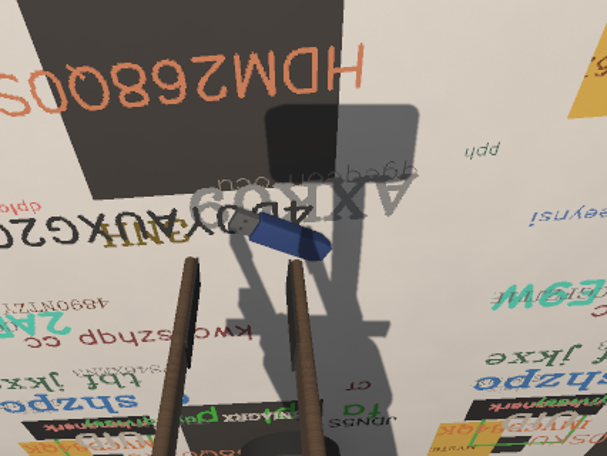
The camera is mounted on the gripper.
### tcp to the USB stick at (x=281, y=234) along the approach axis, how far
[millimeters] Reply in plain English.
Looking down the gripper's axis, the fingertips are behind the USB stick at (x=281, y=234) by 47 mm.

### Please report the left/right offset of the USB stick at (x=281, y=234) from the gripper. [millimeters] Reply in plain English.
I need to move sideways to line up with the USB stick at (x=281, y=234), and the move is 18 mm right.

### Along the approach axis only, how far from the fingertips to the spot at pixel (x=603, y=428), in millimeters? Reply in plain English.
To be level with the spot at pixel (x=603, y=428), the gripper must still advance 56 mm.

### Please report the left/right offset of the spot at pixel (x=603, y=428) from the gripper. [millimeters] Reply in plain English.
I need to move sideways to line up with the spot at pixel (x=603, y=428), and the move is 303 mm right.

